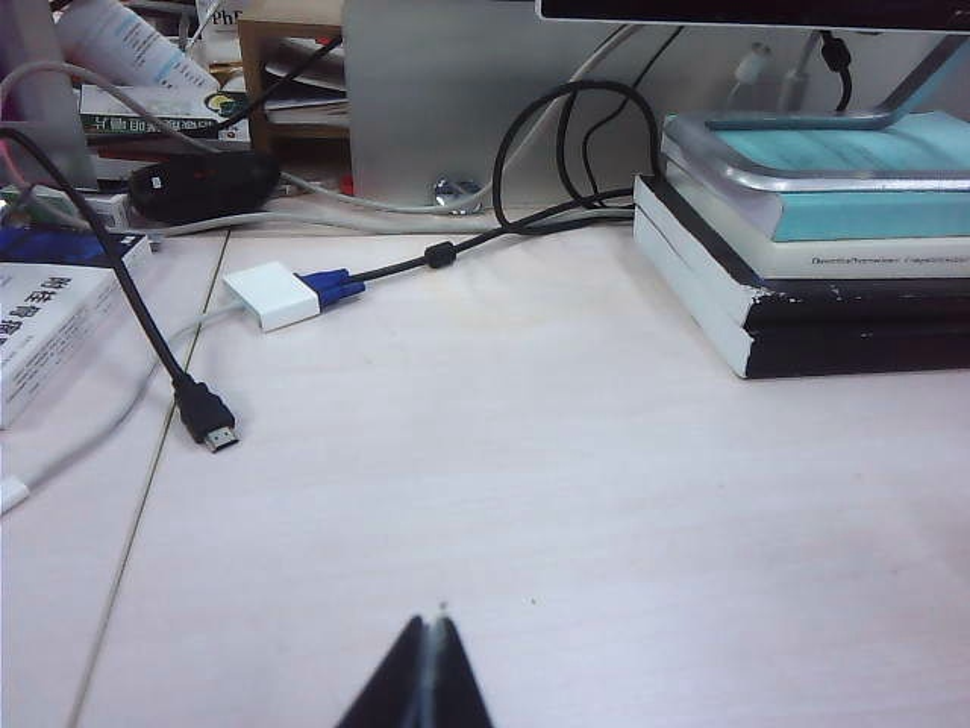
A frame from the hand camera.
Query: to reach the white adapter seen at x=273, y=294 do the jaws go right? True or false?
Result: False.
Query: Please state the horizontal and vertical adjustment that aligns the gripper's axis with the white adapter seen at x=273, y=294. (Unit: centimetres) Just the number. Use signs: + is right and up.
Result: -13.0, -8.6
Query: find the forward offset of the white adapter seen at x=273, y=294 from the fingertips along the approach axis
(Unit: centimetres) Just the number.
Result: 32.2
